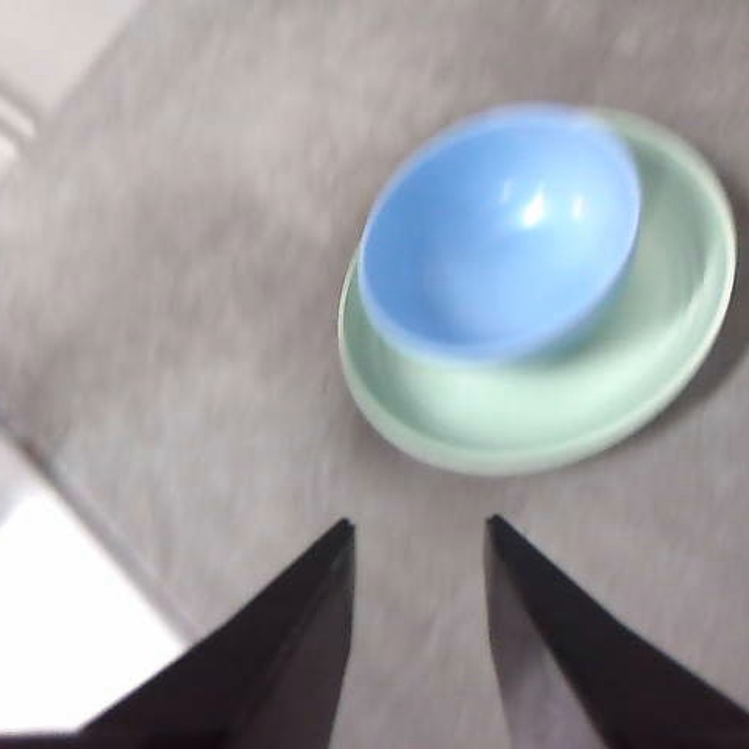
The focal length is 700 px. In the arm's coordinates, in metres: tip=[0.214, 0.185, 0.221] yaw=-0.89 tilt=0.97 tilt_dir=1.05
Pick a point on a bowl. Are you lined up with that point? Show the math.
Bowl: pixel (495, 248)
Spot straight below the gripper: (653, 668)
Gap right in the image ≈ -0.045 m
Gap up in the image ≈ 0.208 m
Image right, in the arm's axes = (cos(yaw), sin(yaw)) = (cos(-0.89), sin(-0.89)) = (0.629, -0.777)
Image up, in the arm's axes = (-sin(yaw), cos(yaw)) = (0.777, 0.629)
Move = gap right × image right + gap up × image up = -0.045 × (0.629, -0.777) + 0.208 × (0.777, 0.629) = (0.133, 0.166) m
Goal = tip + move = (0.214, 0.185) + (0.133, 0.166) = (0.347, 0.351) m
Distance to move = √(0.133² + 0.166²) = 0.213 m
Lined up (within 0.02 m)? 0.213 ≥ 0.02, so no
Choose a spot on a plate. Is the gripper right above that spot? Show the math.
Plate: pixel (540, 412)
Spot straight below the gripper: (653, 668)
Gap right in the image ≈ -0.032 m
Gap up in the image ≈ 0.113 m
Image right, in the arm's axes = (cos(yaw), sin(yaw)) = (cos(-0.89), sin(-0.89)) = (0.629, -0.777)
Image up, in the arm's axes = (-sin(yaw), cos(yaw)) = (0.777, 0.629)
Move = gap right × image right + gap up × image up = -0.032 × (0.629, -0.777) + 0.113 × (0.777, 0.629) = (0.068, 0.096) m
Goal = tip + move = (0.214, 0.185) + (0.068, 0.096) = (0.282, 0.281) m
Distance to move = √(0.068² + 0.096²) = 0.118 m
Lined up (within 0.02 m)? 0.118 ≥ 0.02, so no
